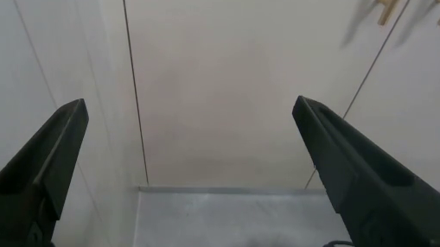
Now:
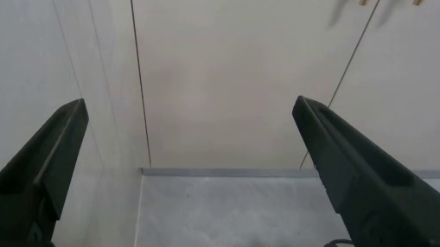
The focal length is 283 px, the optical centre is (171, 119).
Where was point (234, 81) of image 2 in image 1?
[238, 101]
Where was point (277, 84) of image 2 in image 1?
[285, 104]
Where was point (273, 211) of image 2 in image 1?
[277, 231]
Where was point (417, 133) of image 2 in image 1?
[430, 153]
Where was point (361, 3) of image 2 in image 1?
[380, 22]
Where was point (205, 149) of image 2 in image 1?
[206, 169]
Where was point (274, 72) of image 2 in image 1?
[281, 91]
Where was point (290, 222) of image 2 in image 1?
[294, 243]
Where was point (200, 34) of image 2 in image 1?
[202, 53]
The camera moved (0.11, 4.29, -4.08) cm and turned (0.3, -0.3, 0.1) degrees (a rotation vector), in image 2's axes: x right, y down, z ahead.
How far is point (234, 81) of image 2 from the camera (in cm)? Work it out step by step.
In image 1: (238, 101)
Lens distortion: small
Corrected for the turn = (238, 101) rotated by (-0.3, 0.3, -0.1) degrees = (240, 102)
Disparity in y = 102 - 81 = 21 px
Pixels from centre = 102 - 119 = -17 px
Depth = (focal length × move down - pixels from centre × move ahead) / disparity = (283 × 4.29 - (-17) × (-4.08)) / 21 = (1214.07 - 69.36) / 21 = 1144.71 / 21 = 54.5 cm
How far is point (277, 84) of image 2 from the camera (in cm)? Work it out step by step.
In image 1: (285, 104)
Lens distortion: small
Corrected for the turn = (285, 104) rotated by (-0.3, 0.3, -0.1) degrees = (287, 105)
Disparity in y = 105 - 84 = 21 px
Pixels from centre = 105 - 119 = -14 px
Depth = (focal length × move down - pixels from centre × move ahead) / disparity = (283 × 4.29 - (-14) × (-4.08)) / 21 = (1214.07 - 57.12) / 21 = 1156.95 / 21 = 55.1 cm
